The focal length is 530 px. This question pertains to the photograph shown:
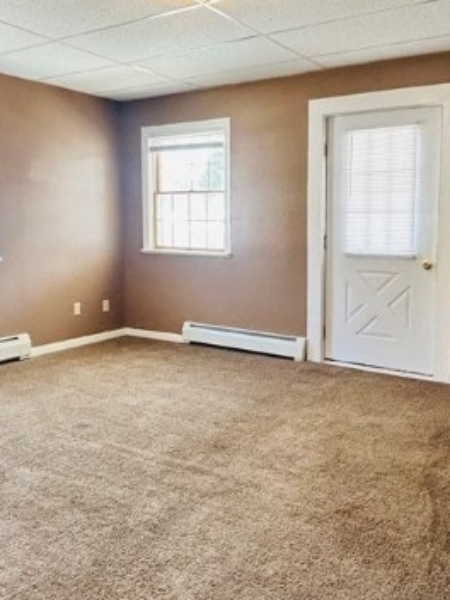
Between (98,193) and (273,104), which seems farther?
(98,193)

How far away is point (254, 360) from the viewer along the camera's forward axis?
15.7ft

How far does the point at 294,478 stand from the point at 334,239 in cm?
236

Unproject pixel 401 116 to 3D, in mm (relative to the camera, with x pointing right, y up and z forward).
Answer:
(1390, 1443, 3998)

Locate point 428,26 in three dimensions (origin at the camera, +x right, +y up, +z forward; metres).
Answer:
(1.31, 1.76, 3.23)

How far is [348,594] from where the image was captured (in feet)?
6.09

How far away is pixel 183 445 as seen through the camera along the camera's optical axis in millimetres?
3066

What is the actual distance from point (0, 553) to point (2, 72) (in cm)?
384

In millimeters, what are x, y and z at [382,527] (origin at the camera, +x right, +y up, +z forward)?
(659, -925, 2219)

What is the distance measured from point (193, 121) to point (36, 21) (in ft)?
6.52

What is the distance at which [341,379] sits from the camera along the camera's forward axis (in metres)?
4.19

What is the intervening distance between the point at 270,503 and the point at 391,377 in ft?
6.96

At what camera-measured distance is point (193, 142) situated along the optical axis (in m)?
5.16

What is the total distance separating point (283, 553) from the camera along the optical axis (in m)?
2.09

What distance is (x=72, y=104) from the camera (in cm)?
513

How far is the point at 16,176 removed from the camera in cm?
478

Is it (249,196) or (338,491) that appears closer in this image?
(338,491)

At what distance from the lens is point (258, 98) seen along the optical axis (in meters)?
4.67

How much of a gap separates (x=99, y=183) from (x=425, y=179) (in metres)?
3.22

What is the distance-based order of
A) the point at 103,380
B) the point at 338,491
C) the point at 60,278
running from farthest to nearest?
the point at 60,278
the point at 103,380
the point at 338,491

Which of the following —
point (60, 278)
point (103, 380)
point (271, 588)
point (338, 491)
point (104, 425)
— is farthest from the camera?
point (60, 278)

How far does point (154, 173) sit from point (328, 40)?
246cm

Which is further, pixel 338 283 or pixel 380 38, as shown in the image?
pixel 338 283
